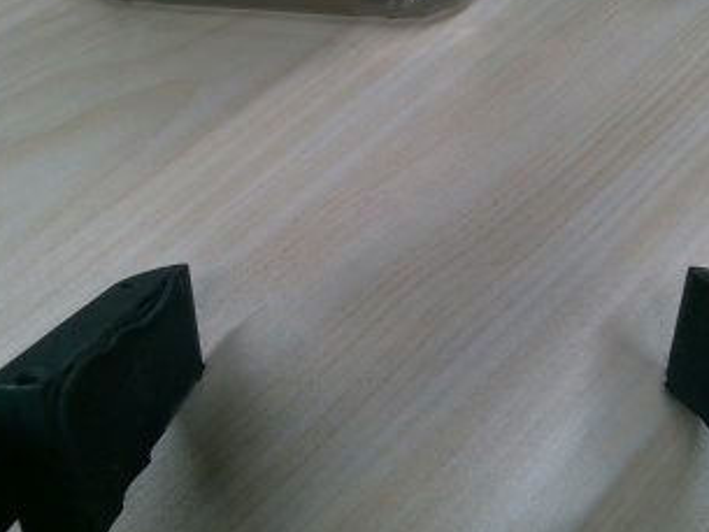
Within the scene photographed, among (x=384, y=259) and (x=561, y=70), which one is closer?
(x=384, y=259)

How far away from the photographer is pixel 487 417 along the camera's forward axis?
9.5 cm

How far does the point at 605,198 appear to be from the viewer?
11.4 cm

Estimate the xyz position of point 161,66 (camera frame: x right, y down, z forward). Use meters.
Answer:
(-0.052, -0.054, 0.139)

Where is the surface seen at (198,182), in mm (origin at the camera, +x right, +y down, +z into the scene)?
(-37, -20, 122)

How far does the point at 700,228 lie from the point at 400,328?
7.3cm

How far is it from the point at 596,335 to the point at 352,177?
64 mm

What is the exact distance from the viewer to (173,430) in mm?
99

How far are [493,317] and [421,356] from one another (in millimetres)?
17

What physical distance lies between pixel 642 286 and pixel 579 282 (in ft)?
0.044

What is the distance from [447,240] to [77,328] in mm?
73

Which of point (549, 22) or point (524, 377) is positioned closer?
point (524, 377)

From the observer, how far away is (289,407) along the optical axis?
99 millimetres

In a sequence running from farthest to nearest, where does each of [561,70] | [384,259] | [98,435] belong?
1. [561,70]
2. [384,259]
3. [98,435]

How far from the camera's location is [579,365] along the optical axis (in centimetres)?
9.8

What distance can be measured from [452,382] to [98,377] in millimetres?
62

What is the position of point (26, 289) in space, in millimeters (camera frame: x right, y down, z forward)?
(-70, 5, 113)

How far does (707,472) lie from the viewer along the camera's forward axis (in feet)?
0.291

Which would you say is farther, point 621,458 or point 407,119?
point 407,119

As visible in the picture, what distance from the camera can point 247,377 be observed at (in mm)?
102

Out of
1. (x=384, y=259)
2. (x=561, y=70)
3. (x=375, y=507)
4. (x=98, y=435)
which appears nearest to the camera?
(x=98, y=435)

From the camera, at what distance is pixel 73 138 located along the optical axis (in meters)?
0.130

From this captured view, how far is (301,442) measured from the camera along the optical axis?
3.78 inches
